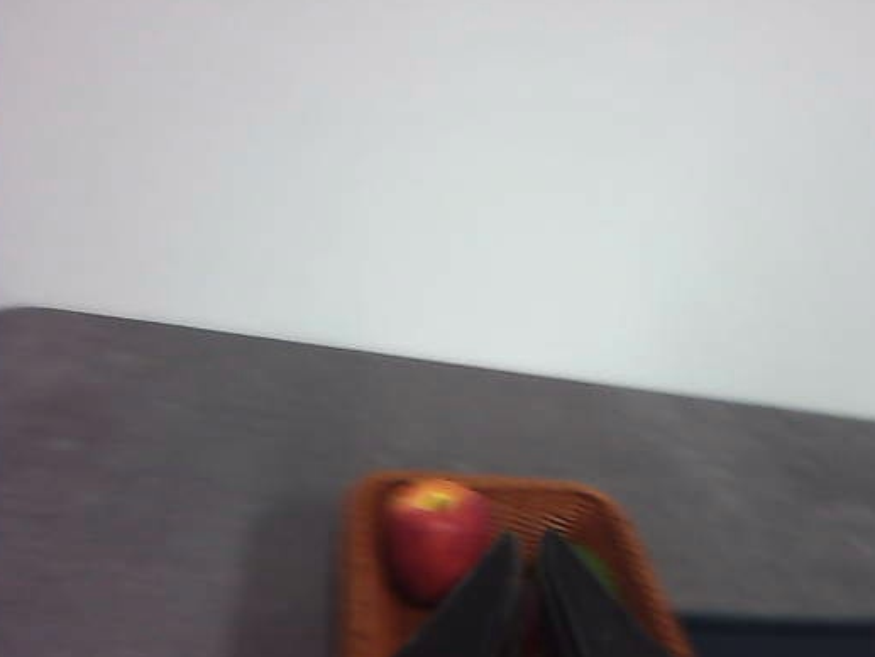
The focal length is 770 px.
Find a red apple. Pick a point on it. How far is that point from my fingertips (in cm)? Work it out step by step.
Where the fingertips would meet: pixel (536, 554), depth ≈ 12.3 cm
Red apple: pixel (435, 537), depth ≈ 46.0 cm
Forward = object depth − fingertip depth = 46.0 − 12.3 = 33.7 cm
Right of the fingertips ≈ -5.8 cm
Down from the fingertips ≈ 7.1 cm
Total distance = √(forward² + right² + down²) = √(33.7² + (-5.8)² + 7.1²) = 34.9 cm
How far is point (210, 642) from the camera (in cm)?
43.8
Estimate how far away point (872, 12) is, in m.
0.716
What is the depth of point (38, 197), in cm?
66.0
